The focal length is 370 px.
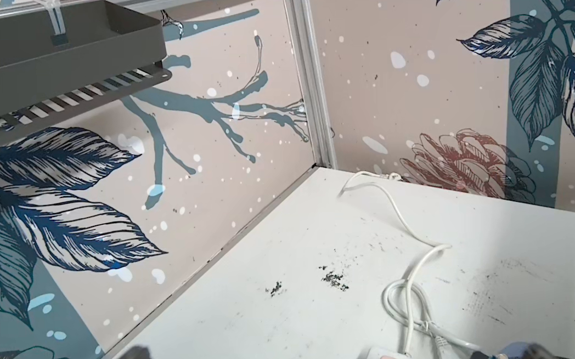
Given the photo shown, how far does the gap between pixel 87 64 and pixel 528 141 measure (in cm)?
66.1

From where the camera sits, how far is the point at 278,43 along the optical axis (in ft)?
2.557

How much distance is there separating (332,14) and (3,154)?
57.2 cm

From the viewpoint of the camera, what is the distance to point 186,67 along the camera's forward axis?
0.638 metres

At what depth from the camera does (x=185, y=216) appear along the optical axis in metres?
0.682

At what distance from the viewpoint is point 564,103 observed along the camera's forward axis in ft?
1.769

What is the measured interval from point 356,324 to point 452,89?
0.422 meters

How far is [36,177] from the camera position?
512 millimetres

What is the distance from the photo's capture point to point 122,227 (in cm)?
60.3

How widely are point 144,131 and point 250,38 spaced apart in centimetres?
26.8

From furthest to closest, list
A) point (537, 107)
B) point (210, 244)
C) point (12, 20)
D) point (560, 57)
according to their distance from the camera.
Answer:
point (210, 244)
point (537, 107)
point (560, 57)
point (12, 20)

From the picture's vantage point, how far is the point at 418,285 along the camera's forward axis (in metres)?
0.504

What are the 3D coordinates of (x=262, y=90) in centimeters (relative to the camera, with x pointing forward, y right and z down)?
(77.0, -4.7, -17.6)

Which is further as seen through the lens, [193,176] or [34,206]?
[193,176]

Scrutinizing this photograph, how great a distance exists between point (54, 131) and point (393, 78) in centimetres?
56.3

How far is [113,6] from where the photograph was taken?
466 mm

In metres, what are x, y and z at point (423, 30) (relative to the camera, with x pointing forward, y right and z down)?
(0.621, 0.246, -0.250)

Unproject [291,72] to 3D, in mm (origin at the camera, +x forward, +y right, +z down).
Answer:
(824, 13, -228)

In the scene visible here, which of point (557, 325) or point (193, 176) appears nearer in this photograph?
point (557, 325)

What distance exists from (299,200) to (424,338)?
389 mm

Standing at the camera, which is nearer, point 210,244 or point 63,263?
point 63,263

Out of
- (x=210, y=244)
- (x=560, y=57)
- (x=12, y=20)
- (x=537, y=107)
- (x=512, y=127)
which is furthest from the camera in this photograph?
(x=210, y=244)

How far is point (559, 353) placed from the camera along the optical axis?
1.303 ft
